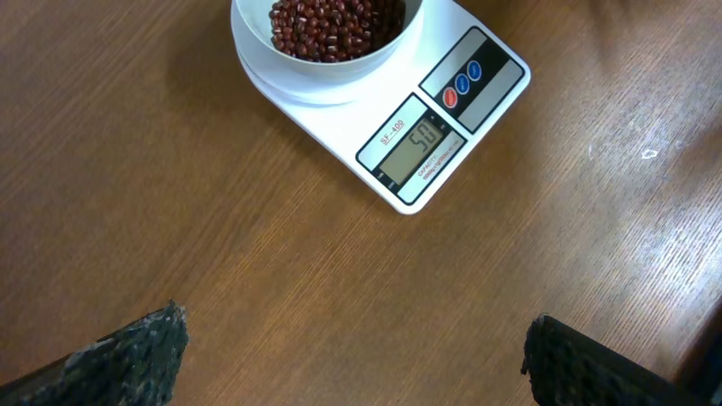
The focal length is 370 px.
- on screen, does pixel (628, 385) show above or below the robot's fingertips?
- below
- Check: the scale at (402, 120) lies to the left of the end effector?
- no
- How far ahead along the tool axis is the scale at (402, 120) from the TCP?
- 0.20 m
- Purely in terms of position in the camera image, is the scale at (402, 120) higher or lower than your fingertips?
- higher
